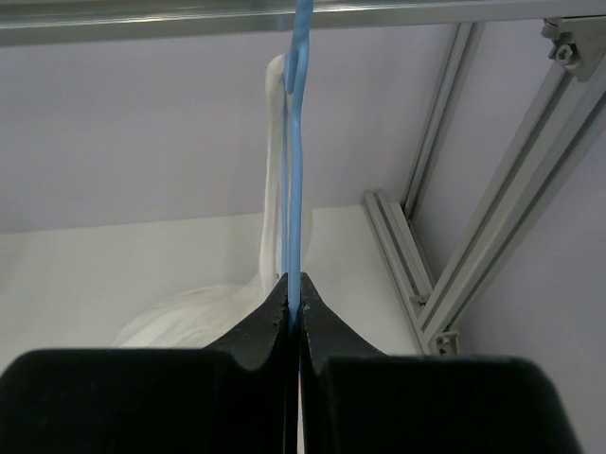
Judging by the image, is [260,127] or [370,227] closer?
[260,127]

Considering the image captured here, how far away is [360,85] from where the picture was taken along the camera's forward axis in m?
0.578

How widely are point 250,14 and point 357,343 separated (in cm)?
17.9

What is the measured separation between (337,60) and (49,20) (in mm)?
424

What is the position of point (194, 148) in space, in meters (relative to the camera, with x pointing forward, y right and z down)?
(0.629, -0.184, -0.138)

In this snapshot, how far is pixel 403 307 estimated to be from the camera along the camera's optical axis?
62.7 cm

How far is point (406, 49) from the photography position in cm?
54.2

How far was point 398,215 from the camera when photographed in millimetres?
766

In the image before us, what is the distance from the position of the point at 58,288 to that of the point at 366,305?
0.541m

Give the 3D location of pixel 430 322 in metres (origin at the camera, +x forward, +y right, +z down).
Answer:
(0.525, 0.181, 0.131)

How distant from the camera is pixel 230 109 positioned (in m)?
0.581

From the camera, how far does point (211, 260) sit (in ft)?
2.262

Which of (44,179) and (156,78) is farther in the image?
(44,179)

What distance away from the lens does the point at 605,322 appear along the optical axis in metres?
0.341

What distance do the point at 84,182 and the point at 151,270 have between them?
19.5 cm

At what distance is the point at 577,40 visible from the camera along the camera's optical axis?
0.734 feet

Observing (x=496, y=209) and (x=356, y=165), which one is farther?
(x=356, y=165)
